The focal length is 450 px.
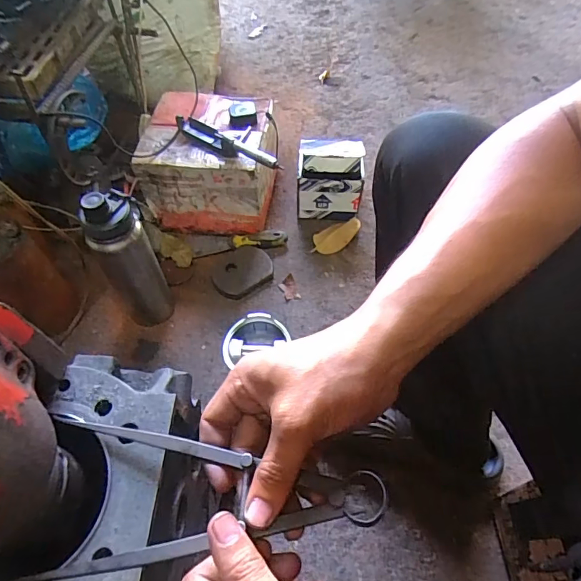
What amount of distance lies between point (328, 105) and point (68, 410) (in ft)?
3.32

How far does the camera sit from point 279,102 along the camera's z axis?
1136 millimetres

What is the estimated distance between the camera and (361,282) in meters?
0.83

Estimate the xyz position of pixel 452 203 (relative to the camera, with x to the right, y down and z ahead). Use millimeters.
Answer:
(114, -61, 318)

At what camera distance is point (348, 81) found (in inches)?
46.88

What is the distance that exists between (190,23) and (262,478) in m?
1.07

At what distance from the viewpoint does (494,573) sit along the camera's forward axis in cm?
58.0

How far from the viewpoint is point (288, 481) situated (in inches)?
9.76

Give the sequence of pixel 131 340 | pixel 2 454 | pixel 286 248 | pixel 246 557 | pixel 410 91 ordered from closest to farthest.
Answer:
pixel 2 454, pixel 246 557, pixel 131 340, pixel 286 248, pixel 410 91

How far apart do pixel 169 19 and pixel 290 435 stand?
104.3 cm

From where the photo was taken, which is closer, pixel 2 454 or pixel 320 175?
pixel 2 454

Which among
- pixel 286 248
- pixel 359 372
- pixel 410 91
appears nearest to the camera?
pixel 359 372

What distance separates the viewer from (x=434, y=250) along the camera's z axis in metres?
0.29

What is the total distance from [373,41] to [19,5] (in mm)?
958

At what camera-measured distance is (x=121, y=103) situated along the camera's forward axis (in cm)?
114.8

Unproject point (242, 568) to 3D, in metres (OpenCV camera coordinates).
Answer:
(-0.023, 0.134, 0.217)

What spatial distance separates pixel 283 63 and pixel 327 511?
4.098 feet

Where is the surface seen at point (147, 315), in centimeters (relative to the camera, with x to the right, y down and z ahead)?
(-24.9, 4.3, 78.6)

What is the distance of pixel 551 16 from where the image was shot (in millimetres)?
1340

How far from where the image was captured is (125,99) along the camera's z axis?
1.13 metres

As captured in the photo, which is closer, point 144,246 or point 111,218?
point 111,218

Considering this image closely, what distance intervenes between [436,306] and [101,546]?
248 mm
